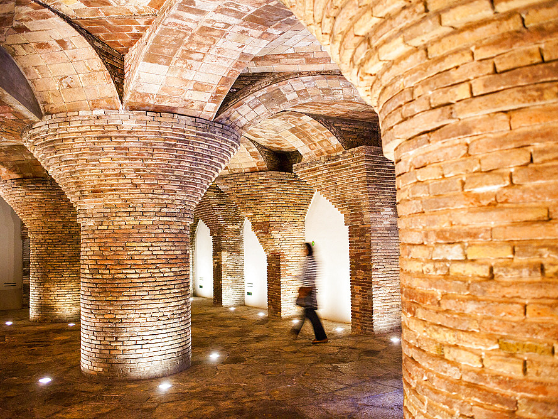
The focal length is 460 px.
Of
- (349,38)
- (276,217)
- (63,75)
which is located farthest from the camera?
(276,217)

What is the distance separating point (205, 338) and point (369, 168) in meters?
4.39

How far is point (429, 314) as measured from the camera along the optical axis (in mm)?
1924

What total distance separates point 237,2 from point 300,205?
690 centimetres

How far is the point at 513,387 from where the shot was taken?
1.62 metres

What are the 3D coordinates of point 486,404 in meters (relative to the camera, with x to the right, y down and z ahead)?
(0.76, 0.72, 1.69)

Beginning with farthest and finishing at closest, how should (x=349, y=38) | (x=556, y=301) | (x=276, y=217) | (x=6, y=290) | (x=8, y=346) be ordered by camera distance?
(x=6, y=290)
(x=276, y=217)
(x=8, y=346)
(x=349, y=38)
(x=556, y=301)

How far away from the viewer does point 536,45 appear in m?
1.60

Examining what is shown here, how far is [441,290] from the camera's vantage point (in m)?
1.86

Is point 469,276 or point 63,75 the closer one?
point 469,276

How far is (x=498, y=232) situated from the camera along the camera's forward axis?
1670mm

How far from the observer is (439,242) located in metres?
1.88

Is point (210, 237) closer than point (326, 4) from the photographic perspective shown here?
No

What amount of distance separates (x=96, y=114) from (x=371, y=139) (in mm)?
5002

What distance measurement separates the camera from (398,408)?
486cm

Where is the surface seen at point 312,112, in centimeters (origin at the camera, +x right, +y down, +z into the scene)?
(60, -173, 826)

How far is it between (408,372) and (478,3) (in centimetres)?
157

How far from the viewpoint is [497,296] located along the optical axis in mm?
1668

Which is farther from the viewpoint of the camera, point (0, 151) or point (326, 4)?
point (0, 151)

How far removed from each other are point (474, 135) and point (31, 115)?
5961 mm

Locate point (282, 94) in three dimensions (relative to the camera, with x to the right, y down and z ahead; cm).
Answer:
(6, -168, 676)

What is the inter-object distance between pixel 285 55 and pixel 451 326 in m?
4.97

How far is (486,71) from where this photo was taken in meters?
1.72
